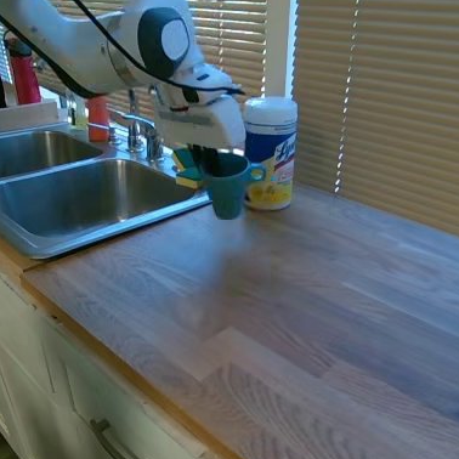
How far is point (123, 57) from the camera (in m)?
0.607
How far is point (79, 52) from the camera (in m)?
0.625
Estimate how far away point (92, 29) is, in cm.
61.5
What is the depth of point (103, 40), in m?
0.608
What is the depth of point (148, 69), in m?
0.613
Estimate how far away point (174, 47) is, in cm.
62.3
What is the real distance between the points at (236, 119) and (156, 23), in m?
0.178
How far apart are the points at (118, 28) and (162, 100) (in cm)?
15.2
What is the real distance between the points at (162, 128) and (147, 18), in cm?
25.6
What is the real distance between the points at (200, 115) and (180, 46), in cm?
12.2
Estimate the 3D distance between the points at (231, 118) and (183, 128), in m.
0.110
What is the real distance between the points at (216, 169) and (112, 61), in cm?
26.6
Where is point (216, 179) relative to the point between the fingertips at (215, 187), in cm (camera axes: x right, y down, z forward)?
0.3, -1.1, -2.1
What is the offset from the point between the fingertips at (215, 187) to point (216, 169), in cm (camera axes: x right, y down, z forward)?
0.3, -2.5, -3.2
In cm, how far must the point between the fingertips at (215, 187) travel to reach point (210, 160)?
6.3
